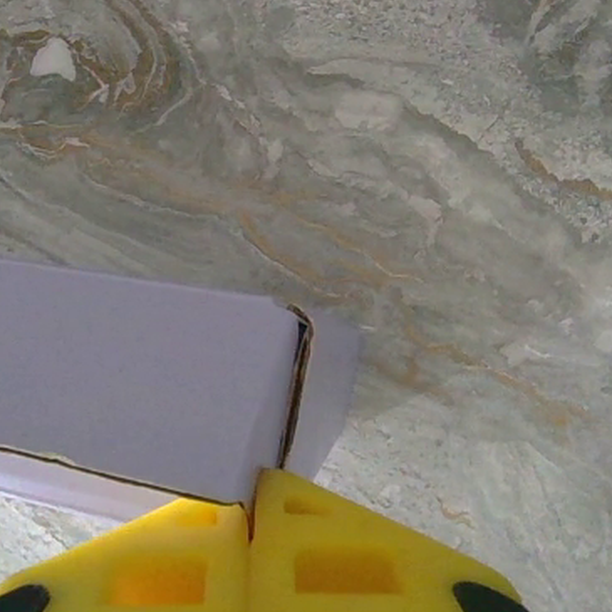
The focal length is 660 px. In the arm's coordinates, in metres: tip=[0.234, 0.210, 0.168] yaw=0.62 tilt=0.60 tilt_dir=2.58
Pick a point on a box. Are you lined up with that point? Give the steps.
Box: pixel (170, 374)
Going straight down, the gripper lands at: (351, 404)
Error right in the picture ≈ -0.014 m
Error up in the picture ≈ 0.020 m
Picture right, in the arm's axes = (cos(yaw), sin(yaw)) = (cos(0.62), sin(0.62)) = (0.814, 0.581)
Picture up, in the arm's axes = (-sin(yaw), cos(yaw)) = (-0.581, 0.814)
Move = error right · picture right + error up · picture up = -0.014 · (0.814, 0.581) + 0.020 · (-0.581, 0.814) = (-0.023, 0.008) m
Target = tip + move = (0.234, 0.210) + (-0.023, 0.008) = (0.211, 0.218) m
Distance to move = √((-0.023)² + 0.008²) = 0.024 m
Lined up (within 0.02 m)? 0.024 ≥ 0.02, so no
